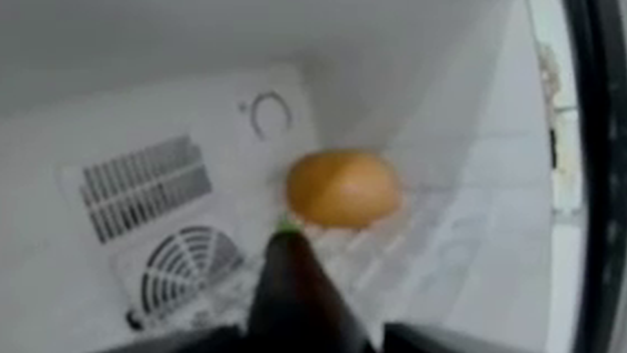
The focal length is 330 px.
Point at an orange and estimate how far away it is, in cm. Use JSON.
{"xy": [343, 189], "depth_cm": 22.8}
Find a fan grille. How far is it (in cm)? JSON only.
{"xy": [174, 260], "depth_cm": 20.5}
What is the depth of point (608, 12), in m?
0.163
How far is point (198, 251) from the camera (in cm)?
21.9
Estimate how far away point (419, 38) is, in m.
0.240
